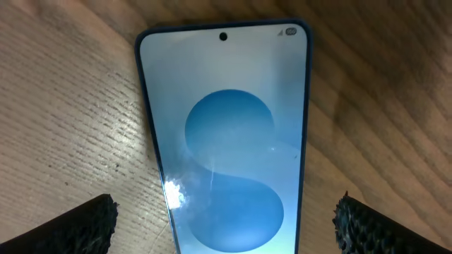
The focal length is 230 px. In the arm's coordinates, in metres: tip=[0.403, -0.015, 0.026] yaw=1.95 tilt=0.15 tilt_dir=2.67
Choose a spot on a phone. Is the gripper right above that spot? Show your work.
Phone: at (224, 71)
Where the gripper would land: (220, 172)
Gap right in the image ≈ 0.002 m
Gap up in the image ≈ 0.052 m
Image right, in the arm's axes = (cos(yaw), sin(yaw)) = (cos(1.95), sin(1.95)) = (-0.370, 0.929)
Image up, in the arm's axes = (-sin(yaw), cos(yaw)) = (-0.929, -0.370)
Move = gap right × image right + gap up × image up = 0.002 × (-0.370, 0.929) + 0.052 × (-0.929, -0.370) = (-0.049, -0.017) m
New position = tip + move = (0.403, -0.015) + (-0.049, -0.017) = (0.354, -0.032) m
Distance to move = √((-0.049)² + (-0.017)²) = 0.052 m
Lined up (within 0.02 m)? 0.052 ≥ 0.02, so no
